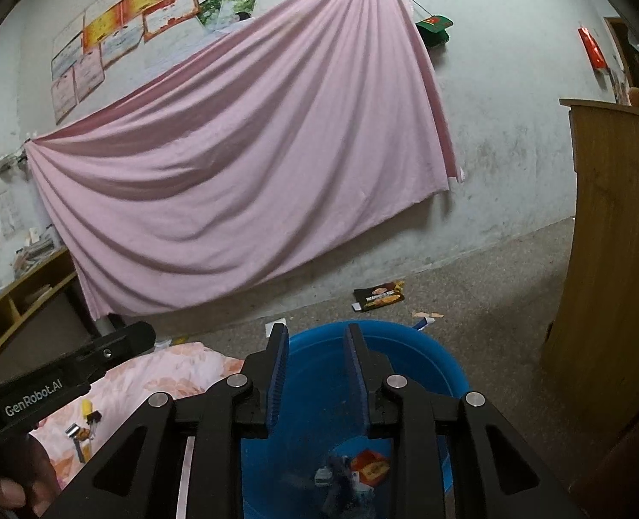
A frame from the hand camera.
[request] Taking 50 cm as the threshold, is the point at [352, 478] beyond it from the camera? Answer in JSON.
[reply] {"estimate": false}
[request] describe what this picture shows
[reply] A black two-jaw gripper is over a blue tub with some litter in it, in a room with a pink cloth hung along the wall and a few scraps on the floor.
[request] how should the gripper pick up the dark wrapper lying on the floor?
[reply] Come down from above and pinch it gently by a raised edge, since it looks thin and light.
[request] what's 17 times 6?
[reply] 102
[request] Distance, the point at [352, 478] to the small pale scrap at [428, 315]? (in centimetres) Round it. Answer in JSON.
[reply] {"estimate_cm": 72}
[request] Depth difference? the small pale scrap at [428, 315] vs. the blue basin at [408, 354]. (in centimetres) Round it. Answer in JSON.
[reply] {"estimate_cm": 65}
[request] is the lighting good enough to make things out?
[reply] Yes, it's a bit dim and flat, but the main objects are still clear.
